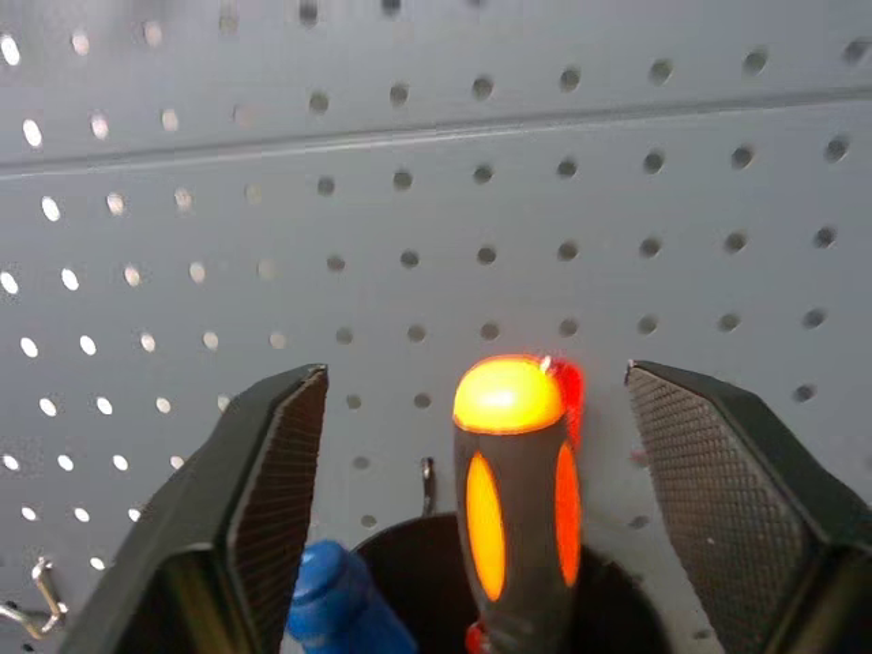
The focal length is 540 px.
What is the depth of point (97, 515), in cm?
22.3
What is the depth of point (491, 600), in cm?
12.5
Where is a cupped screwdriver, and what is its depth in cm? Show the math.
Pixel: (514, 470)
Opposite edges: (457, 504), (579, 504)
Apparent size = 579 - 457 = 122 px
True size ≈ 2.7 cm
Depth = focal length · true size / apparent size = 540 · 2.7 / 122 = 12.0 cm
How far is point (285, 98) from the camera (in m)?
0.163
